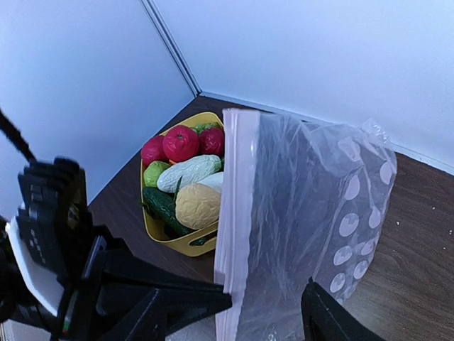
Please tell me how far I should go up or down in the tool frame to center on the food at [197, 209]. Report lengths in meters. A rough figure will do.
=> You'd move 0.11 m down.
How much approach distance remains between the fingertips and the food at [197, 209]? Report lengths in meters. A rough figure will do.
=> 0.23 m in the pointing direction.
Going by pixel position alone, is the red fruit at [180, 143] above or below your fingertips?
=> In the picture, the red fruit at [180, 143] is above the fingertips.
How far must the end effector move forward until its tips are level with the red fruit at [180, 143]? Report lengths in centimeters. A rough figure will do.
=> 36 cm more.
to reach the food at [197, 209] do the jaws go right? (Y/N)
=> N
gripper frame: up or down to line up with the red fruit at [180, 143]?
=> You'd move down.
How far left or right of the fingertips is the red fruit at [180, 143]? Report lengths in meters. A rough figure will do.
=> From here, 0.10 m left.
